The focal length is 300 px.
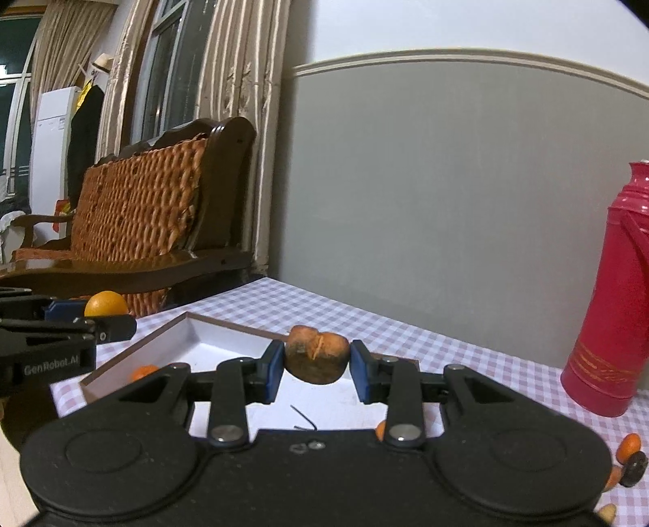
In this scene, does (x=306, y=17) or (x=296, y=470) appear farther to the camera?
(x=306, y=17)

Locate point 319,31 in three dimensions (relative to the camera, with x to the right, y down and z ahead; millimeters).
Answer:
(1, -652, 617)

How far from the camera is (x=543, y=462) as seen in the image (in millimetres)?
38

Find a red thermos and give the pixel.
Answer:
(617, 316)

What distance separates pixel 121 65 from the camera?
1.27 m

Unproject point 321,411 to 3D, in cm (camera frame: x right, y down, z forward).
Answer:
(0.3, 15.2, 31.2)

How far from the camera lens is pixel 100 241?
3.268 ft

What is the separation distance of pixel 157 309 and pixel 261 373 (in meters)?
0.68

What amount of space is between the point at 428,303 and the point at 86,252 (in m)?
1.45

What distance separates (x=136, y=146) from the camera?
3.350 feet

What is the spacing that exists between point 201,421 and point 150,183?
787 mm

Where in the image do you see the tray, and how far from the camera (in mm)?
(227, 345), 404 mm

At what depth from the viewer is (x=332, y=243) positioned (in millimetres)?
688

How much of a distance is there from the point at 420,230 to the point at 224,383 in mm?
543

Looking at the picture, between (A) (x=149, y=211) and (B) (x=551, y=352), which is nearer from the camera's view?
(B) (x=551, y=352)

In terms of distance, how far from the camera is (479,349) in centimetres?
46.8

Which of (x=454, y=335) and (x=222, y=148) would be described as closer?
(x=454, y=335)

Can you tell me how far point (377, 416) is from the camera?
308 mm

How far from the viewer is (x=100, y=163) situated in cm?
136.9
